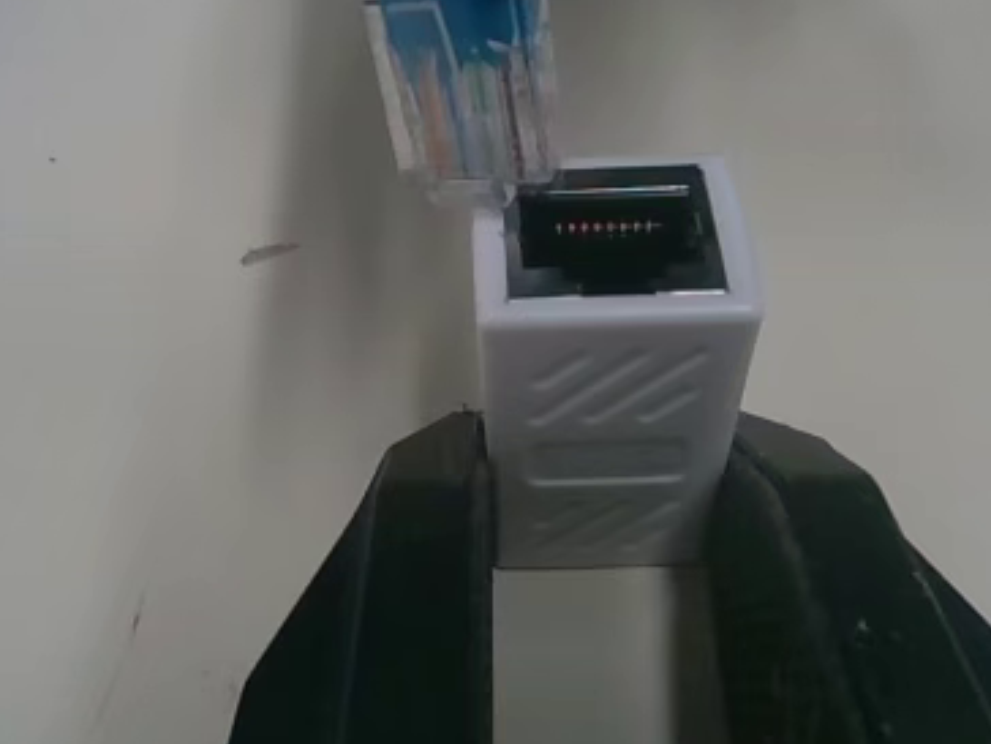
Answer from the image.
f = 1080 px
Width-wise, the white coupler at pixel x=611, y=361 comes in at 2.0 centimeters.
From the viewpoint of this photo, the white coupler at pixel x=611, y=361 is 8.1 centimeters away.
